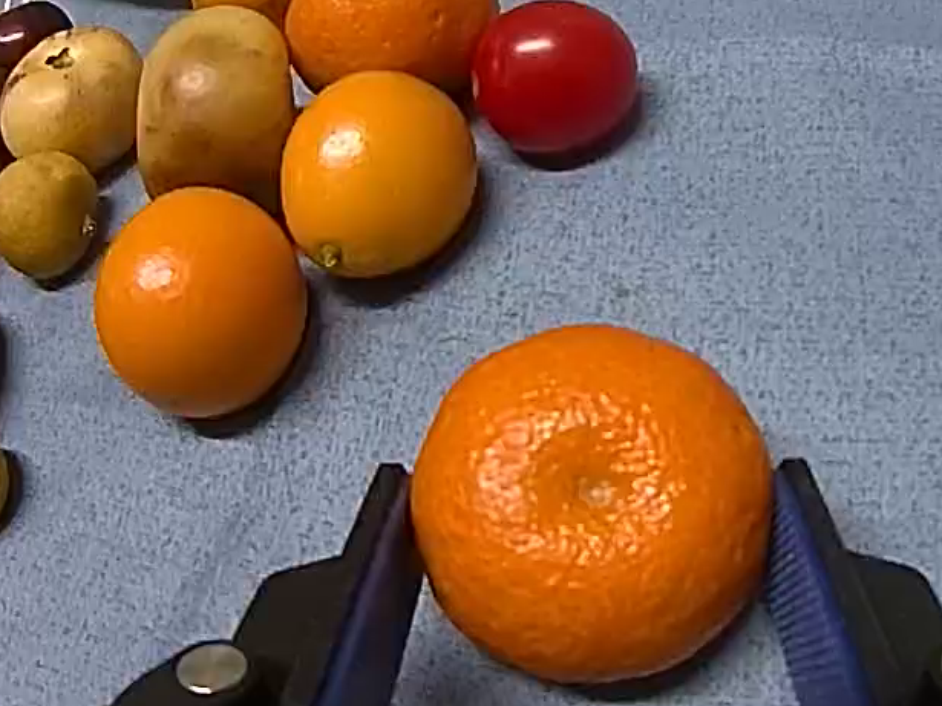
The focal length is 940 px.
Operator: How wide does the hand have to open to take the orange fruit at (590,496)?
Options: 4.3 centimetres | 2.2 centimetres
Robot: 4.3 centimetres
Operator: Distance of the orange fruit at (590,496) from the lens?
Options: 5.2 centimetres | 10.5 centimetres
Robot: 10.5 centimetres
